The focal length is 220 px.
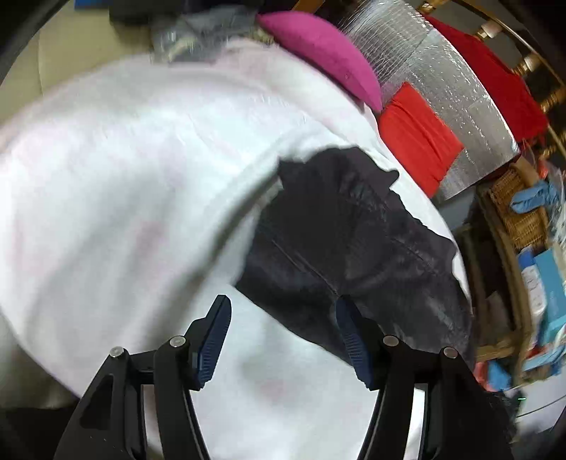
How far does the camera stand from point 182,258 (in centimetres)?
16.8

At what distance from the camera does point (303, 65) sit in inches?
16.90

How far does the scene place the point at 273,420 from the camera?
126 millimetres

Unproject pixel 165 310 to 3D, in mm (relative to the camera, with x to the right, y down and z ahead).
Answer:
(-89, 51, 144)

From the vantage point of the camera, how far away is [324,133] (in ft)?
1.41

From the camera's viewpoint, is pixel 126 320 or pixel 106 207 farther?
pixel 106 207

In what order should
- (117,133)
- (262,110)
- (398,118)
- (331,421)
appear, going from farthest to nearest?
(398,118), (262,110), (117,133), (331,421)

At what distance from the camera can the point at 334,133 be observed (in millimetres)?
486

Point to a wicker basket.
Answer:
(526, 229)

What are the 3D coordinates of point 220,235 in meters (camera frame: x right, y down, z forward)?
(-0.055, -0.007, 0.191)

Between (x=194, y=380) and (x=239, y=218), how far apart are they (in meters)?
0.16

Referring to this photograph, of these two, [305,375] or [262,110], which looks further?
[262,110]

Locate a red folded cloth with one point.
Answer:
[418, 134]

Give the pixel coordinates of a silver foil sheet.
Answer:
(453, 92)

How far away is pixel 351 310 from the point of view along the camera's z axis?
0.10 metres

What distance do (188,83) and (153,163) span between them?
0.724 ft

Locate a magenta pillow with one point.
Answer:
[325,49]

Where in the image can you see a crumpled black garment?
(346, 241)

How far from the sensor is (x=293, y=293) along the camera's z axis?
179mm

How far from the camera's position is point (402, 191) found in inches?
20.30

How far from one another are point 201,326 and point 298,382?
115 mm

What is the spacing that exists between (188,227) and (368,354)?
0.563 feet
